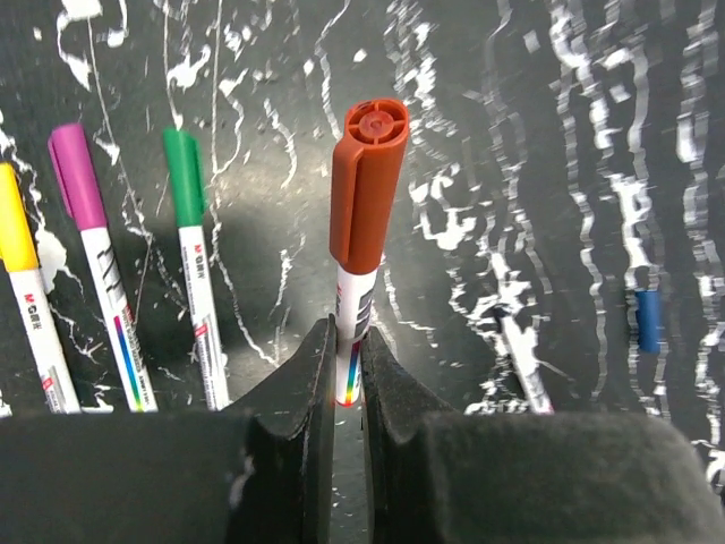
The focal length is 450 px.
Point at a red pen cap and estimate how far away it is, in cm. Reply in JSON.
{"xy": [368, 153], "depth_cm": 7.5}
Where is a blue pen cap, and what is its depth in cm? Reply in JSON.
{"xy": [648, 299], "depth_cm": 28.0}
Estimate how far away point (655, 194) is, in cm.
28.4
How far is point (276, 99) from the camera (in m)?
0.207
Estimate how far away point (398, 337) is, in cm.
23.9
